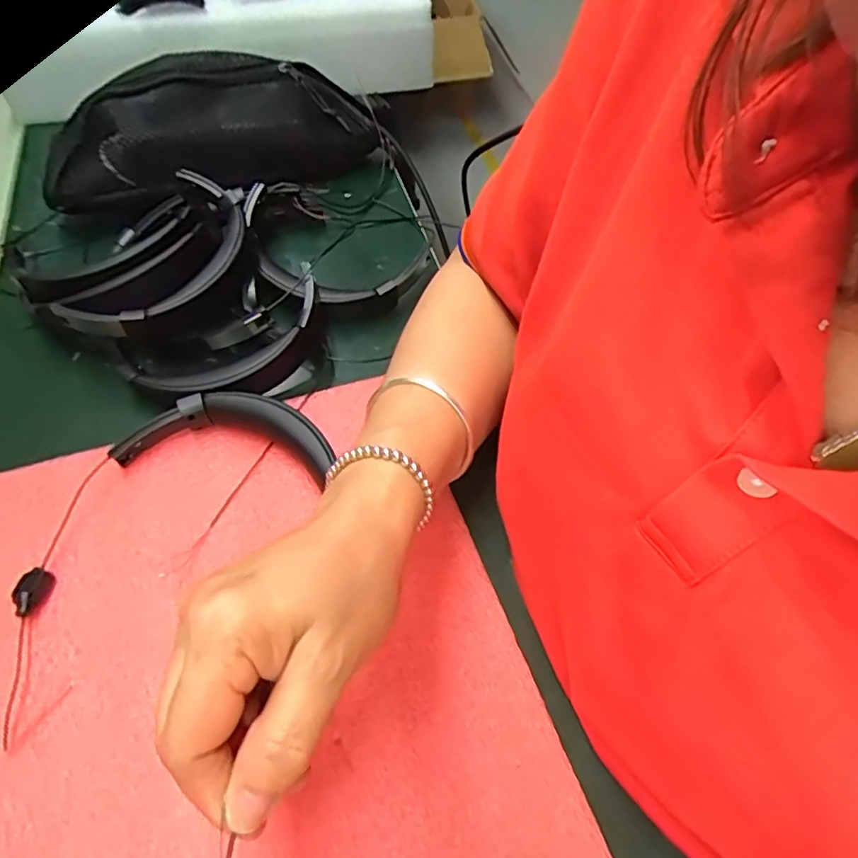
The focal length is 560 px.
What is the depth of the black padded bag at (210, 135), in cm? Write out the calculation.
Edge pixels: (42, 191), (376, 129)
True size ≈ 29.4 cm
Size in pixels = √((376 − 42)² + (191 − 129)²) = 340 px
Depth = focal length × true size / size in pixels = 560 × 29.4 / 340 = 48.4 cm
